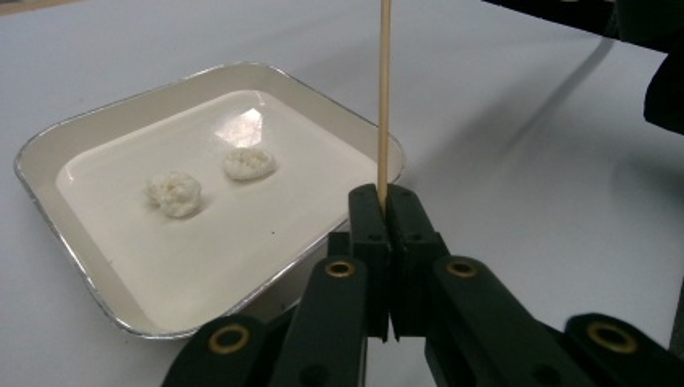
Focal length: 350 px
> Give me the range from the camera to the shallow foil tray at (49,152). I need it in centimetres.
Approx. 17.6 centimetres
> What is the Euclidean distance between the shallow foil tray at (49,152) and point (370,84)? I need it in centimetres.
Approx. 20.3 centimetres
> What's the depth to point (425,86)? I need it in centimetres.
Approx. 27.1 centimetres
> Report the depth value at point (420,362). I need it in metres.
Approx. 0.131 metres
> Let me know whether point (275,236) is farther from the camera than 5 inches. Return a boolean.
True
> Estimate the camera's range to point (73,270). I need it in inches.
Approx. 5.8 inches
